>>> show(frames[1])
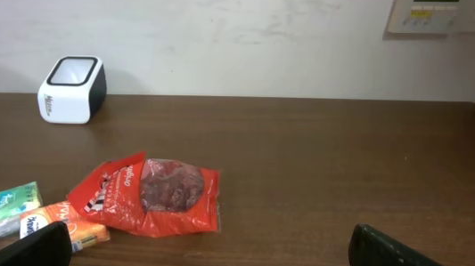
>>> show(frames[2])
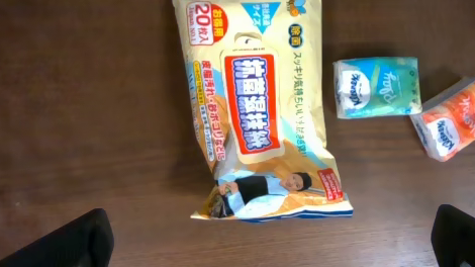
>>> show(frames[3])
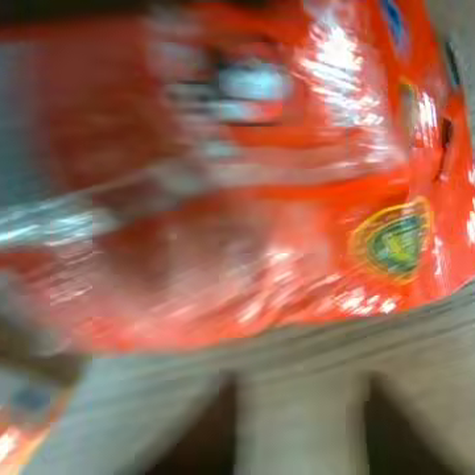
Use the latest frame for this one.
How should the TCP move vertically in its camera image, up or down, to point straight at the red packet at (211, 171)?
up
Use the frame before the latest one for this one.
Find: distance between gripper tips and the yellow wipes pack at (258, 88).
191 mm
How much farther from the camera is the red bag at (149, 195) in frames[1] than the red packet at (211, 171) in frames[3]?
219 mm
